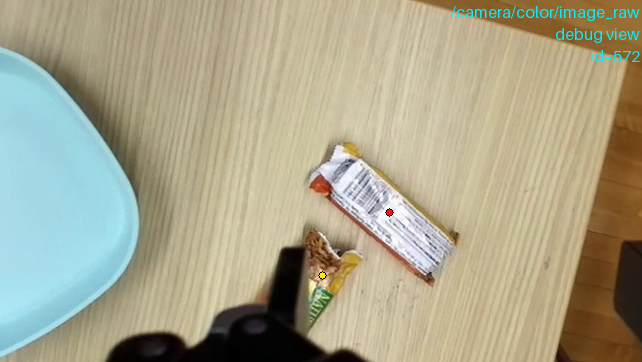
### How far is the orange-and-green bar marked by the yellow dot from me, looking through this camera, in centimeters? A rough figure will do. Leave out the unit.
41

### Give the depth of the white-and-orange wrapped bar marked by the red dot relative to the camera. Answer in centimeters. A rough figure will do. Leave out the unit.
41

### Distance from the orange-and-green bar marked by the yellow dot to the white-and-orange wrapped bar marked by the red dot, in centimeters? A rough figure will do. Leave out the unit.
7

